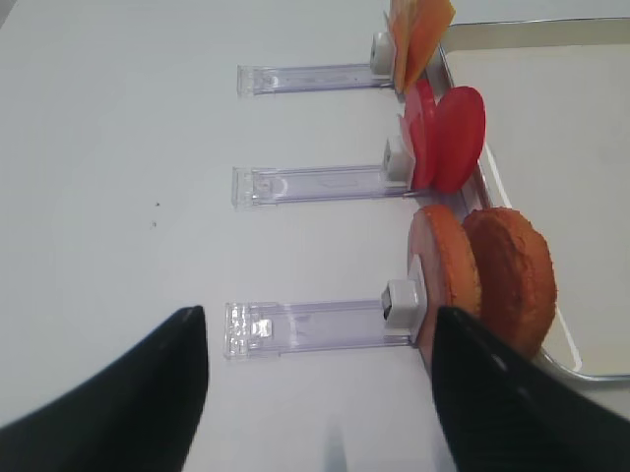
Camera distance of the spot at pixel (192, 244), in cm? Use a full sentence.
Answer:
In this image, the depth of the spot at pixel (192, 244) is roughly 37.3 centimetres.
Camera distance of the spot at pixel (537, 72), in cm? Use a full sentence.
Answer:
In this image, the depth of the spot at pixel (537, 72) is roughly 48.3 centimetres.
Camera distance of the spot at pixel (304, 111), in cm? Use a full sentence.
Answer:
In this image, the depth of the spot at pixel (304, 111) is roughly 46.0 centimetres.
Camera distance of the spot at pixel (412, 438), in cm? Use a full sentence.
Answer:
In this image, the depth of the spot at pixel (412, 438) is roughly 29.2 centimetres.
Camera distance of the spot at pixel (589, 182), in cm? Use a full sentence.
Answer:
In this image, the depth of the spot at pixel (589, 182) is roughly 40.2 centimetres.
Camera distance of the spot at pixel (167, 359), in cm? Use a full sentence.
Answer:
In this image, the depth of the spot at pixel (167, 359) is roughly 9.2 centimetres.
